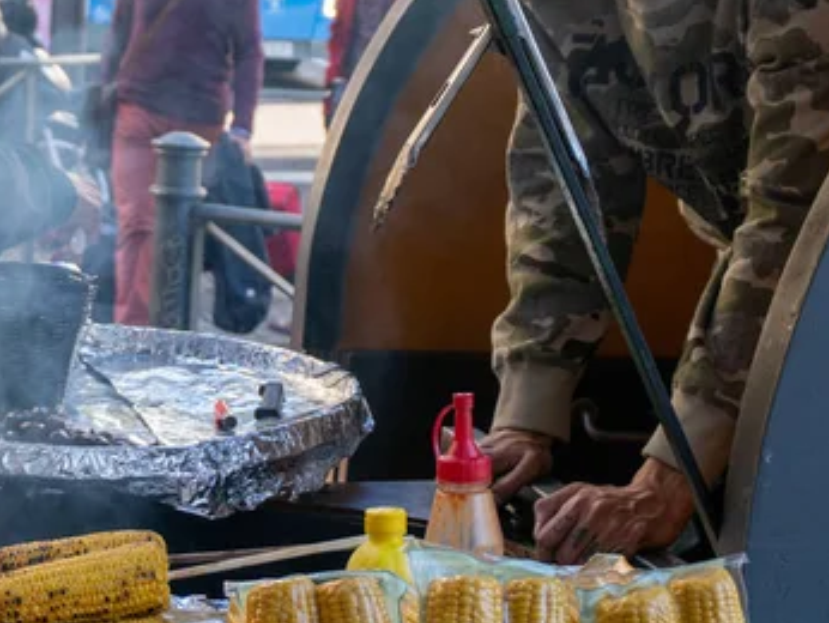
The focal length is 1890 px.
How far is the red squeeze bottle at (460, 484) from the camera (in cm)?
257.2
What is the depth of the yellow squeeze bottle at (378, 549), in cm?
222.3
